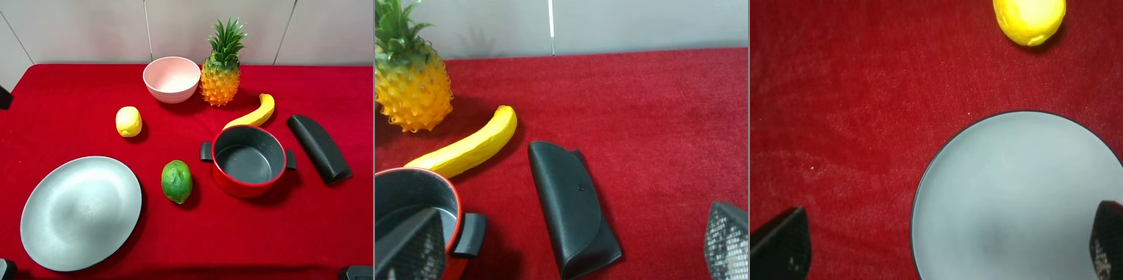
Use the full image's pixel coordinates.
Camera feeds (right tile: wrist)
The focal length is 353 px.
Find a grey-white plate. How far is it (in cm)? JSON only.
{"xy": [1023, 198], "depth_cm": 35.4}
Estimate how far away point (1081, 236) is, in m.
0.35
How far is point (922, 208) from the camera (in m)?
0.34
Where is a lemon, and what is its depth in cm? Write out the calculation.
Position in the image: (1030, 19)
Opposite edges: (998, 23), (1060, 23)
Size in pixels = 1060 − 998 = 62 px
Physical size ≈ 6.0 cm
Depth = focal length × physical size / size in pixels = 353 × 6.0 / 62 = 34.2 cm
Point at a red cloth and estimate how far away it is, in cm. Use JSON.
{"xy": [855, 105], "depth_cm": 35.8}
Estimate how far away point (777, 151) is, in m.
0.35
